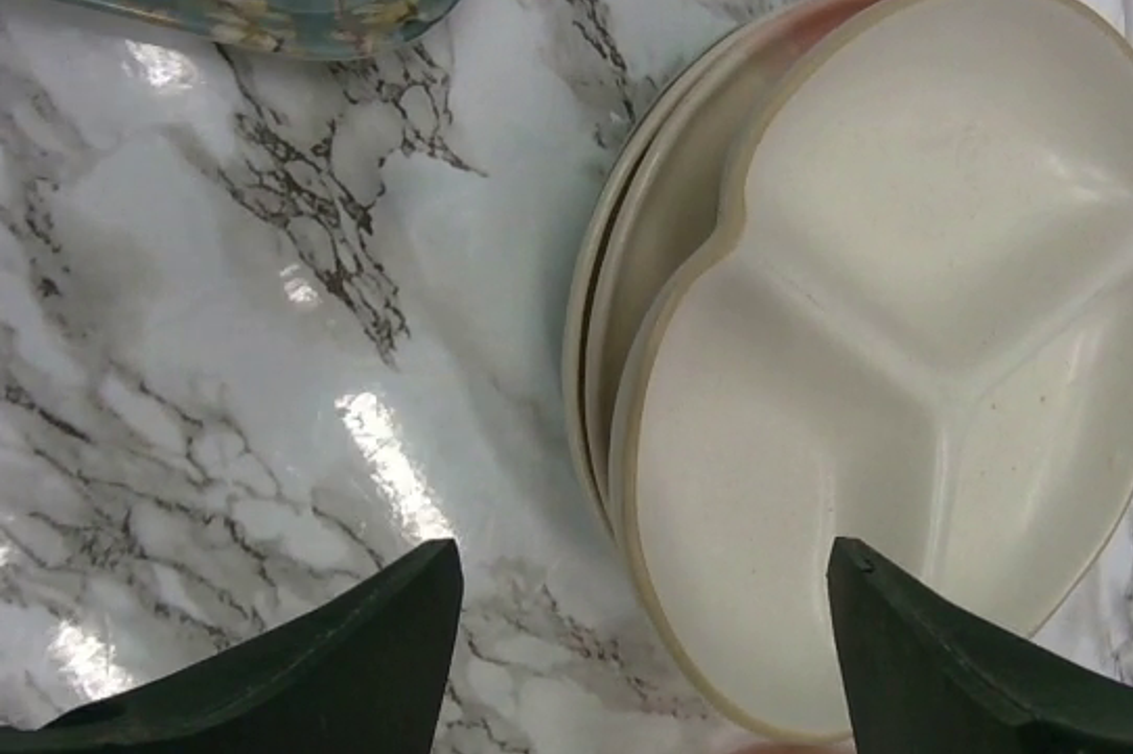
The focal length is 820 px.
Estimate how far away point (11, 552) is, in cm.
19.5
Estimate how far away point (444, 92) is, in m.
0.213
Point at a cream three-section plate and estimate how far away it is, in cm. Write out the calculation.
Pixel: (941, 320)
Edges: (727, 708), (1097, 20)
Size in pixels = √((1097 − 727)² + (708 − 20)²) = 781 px
Actual size ≈ 20.6 cm
Depth = focal length × actual size ÷ size in pixels = 820 × 20.6 ÷ 781 = 21.6 cm
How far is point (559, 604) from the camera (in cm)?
28.0
